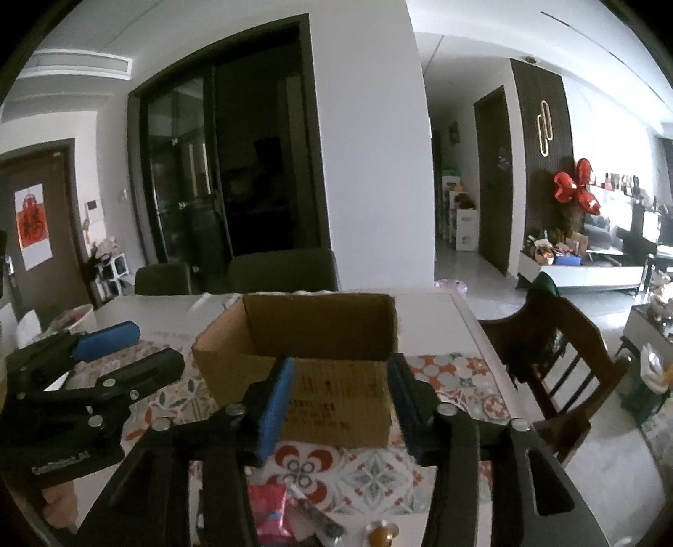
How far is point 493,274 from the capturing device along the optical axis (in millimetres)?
2509

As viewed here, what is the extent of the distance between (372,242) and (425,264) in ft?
1.12

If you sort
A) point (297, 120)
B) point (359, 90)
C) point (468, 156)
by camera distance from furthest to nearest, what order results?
point (468, 156) > point (297, 120) > point (359, 90)

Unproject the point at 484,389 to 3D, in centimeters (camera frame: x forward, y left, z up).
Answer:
(34.2, -22.7, -15.6)

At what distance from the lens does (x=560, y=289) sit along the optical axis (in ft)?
5.56

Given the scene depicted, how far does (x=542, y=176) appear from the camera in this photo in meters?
1.67

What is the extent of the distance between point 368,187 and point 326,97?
0.56 metres

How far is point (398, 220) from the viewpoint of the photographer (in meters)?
1.36

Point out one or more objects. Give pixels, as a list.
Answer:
- dark stick-shaped pack [316,516]
- small round amber sweet [381,537]

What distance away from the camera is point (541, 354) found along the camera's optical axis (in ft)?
1.55

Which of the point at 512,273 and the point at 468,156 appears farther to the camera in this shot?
the point at 468,156

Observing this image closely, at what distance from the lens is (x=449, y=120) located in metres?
3.29

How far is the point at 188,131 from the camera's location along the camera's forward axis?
1342mm

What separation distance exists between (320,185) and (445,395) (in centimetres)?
125.0

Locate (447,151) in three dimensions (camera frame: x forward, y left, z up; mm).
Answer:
(3607, -1778, 2295)

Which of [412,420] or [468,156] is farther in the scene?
[468,156]

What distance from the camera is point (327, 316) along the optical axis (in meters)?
0.37

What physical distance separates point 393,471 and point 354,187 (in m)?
1.31
